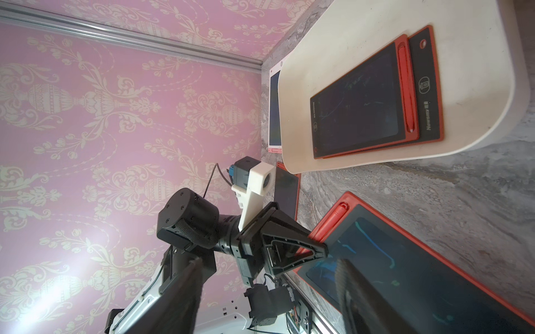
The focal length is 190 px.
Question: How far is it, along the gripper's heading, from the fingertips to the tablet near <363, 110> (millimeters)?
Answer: about 275 millimeters

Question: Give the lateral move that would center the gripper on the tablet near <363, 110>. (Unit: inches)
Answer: right 6.5 inches

